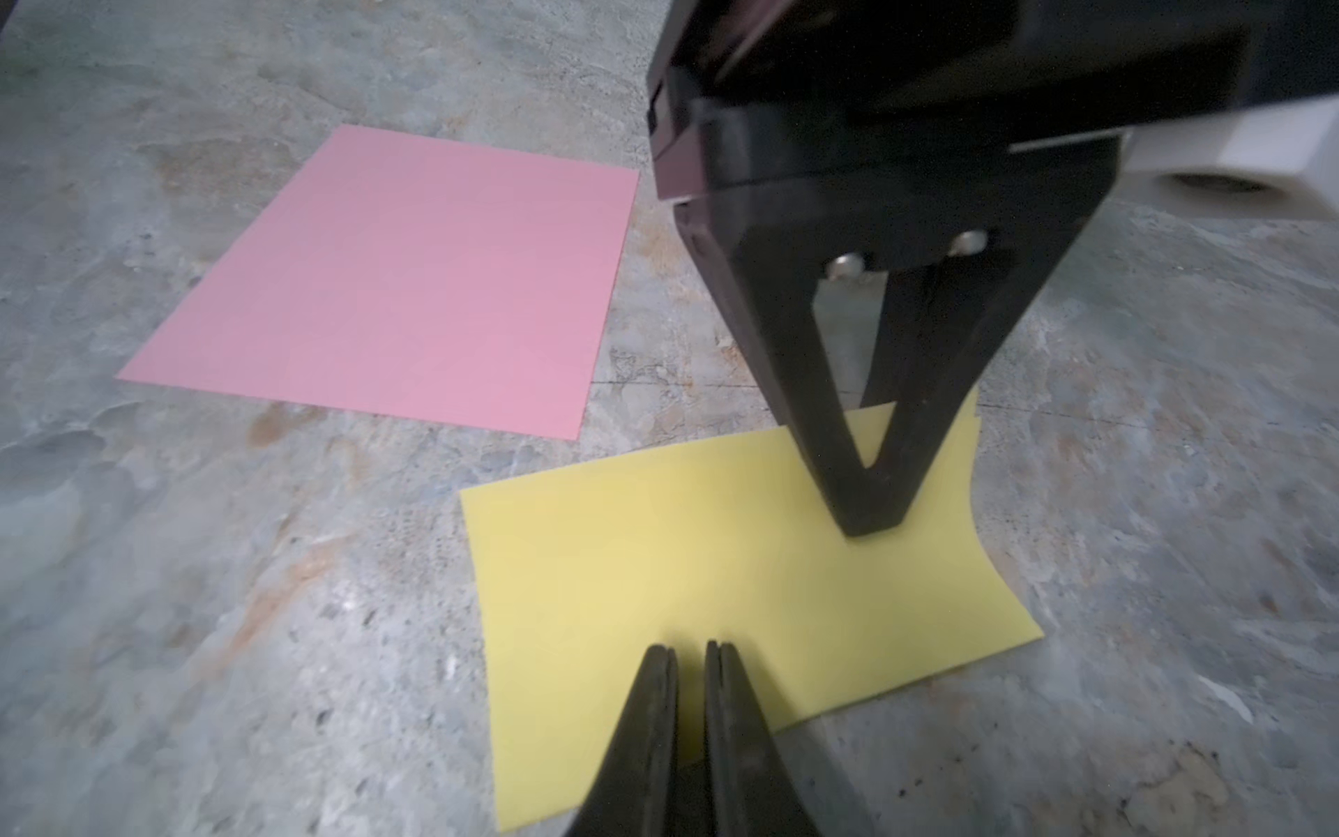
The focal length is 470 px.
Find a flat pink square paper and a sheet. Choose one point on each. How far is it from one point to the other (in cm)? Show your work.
Flat pink square paper: at (407, 275), depth: about 15.2 cm
Sheet: at (651, 566), depth: about 10.7 cm
Offset across the image: about 11.1 cm
Depth offset = 15.2 - 10.7 = 4.5 cm
Straight-line distance = sqrt(offset across the image^2 + depth offset^2) = sqrt(11.1^2 + 4.5^2) = 12.0 cm
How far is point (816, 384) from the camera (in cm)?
8.7
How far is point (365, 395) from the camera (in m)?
0.128
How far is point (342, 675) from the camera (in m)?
0.094
